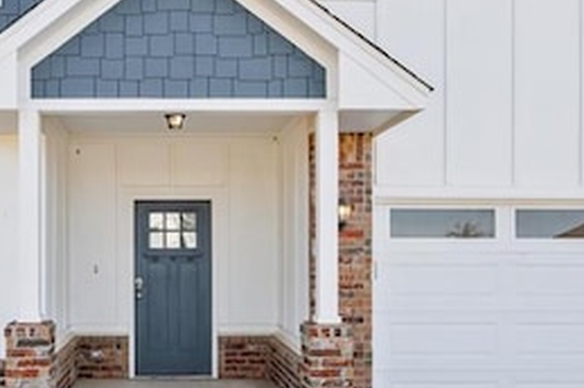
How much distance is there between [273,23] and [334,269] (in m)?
2.10

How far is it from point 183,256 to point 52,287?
6.14 feet

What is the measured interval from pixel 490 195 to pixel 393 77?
2.46m

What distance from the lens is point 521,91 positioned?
8.34m

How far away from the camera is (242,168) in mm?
8724

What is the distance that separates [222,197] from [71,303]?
2.17 meters

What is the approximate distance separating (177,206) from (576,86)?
4492 mm

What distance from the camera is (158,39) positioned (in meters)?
6.02

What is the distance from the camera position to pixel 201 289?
337 inches

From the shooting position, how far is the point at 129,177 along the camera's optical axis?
8.46 metres

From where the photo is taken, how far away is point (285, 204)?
8.27 metres

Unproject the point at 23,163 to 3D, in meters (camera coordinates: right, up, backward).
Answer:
(-2.24, 0.26, -5.87)

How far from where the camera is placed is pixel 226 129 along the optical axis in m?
7.80

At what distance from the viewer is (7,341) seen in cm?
560

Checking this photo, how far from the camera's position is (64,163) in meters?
7.94

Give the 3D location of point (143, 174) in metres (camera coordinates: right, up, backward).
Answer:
(-1.76, 0.23, -8.48)

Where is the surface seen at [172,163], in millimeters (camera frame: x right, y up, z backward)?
(-1424, 357, -8554)

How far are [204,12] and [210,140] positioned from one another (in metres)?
2.69
